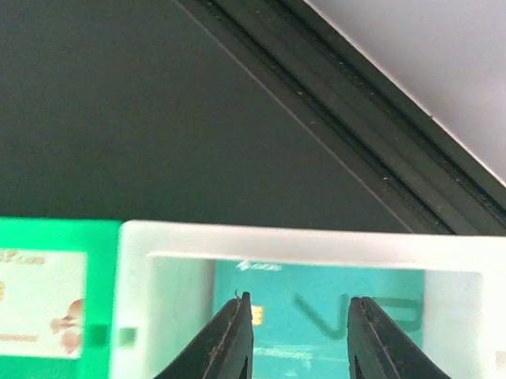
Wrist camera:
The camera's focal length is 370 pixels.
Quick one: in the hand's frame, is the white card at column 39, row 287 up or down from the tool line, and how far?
down 4.7 cm
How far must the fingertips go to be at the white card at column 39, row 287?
14.6 cm
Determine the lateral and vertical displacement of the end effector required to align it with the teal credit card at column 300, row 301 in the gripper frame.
right 0.1 cm, down 4.4 cm
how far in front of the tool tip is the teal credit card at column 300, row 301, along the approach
5.4 cm
